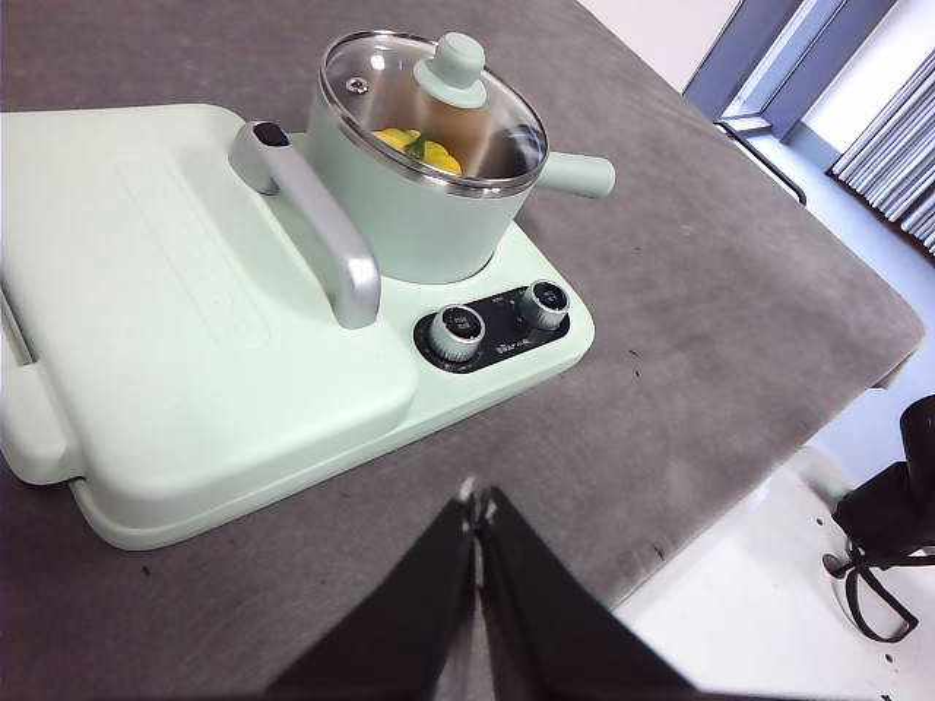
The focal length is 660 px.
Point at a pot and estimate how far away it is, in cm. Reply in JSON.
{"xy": [424, 145], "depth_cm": 44.6}
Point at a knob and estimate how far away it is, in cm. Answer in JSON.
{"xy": [456, 329], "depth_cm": 42.1}
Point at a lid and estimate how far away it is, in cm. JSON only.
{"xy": [420, 101], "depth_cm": 42.3}
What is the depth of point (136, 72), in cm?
56.5
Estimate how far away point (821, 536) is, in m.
0.53
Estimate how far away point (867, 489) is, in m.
0.53
